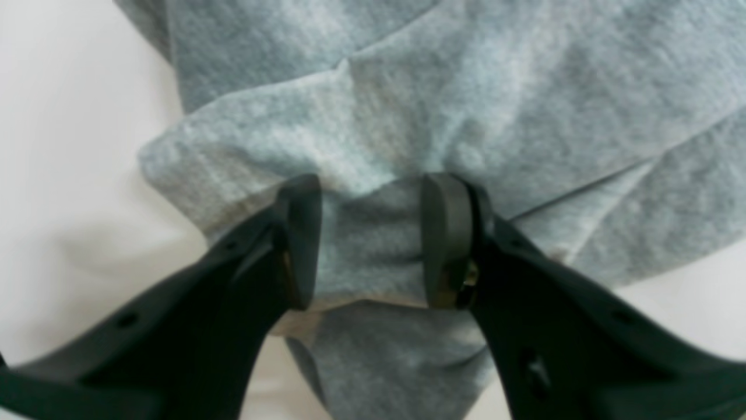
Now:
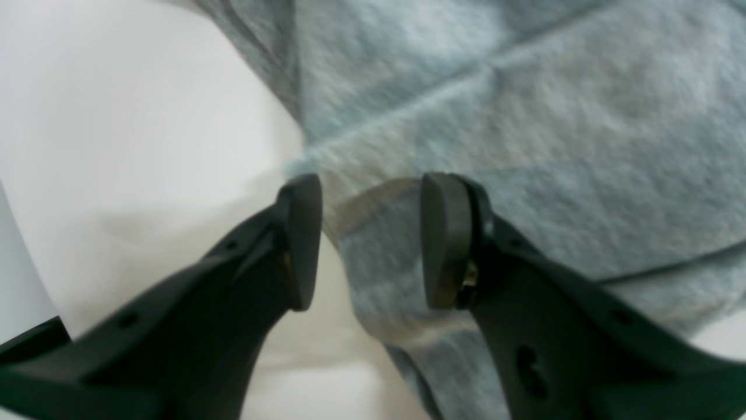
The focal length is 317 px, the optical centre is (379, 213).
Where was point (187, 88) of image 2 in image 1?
[85, 66]
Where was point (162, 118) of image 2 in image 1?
[59, 99]
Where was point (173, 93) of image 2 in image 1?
[70, 71]
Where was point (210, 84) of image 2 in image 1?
[111, 62]
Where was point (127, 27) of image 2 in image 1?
out of view
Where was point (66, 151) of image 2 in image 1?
out of view
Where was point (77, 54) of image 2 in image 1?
out of view
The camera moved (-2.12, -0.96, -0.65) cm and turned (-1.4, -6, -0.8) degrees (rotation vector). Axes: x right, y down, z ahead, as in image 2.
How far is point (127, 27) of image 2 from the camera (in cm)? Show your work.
Match in image 1: out of view, so can't triangulate
Depth by eye ≈ 16.8 cm
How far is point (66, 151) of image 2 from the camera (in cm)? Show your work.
Match in image 1: out of view, so can't triangulate
Depth by eye ≈ 20.8 cm
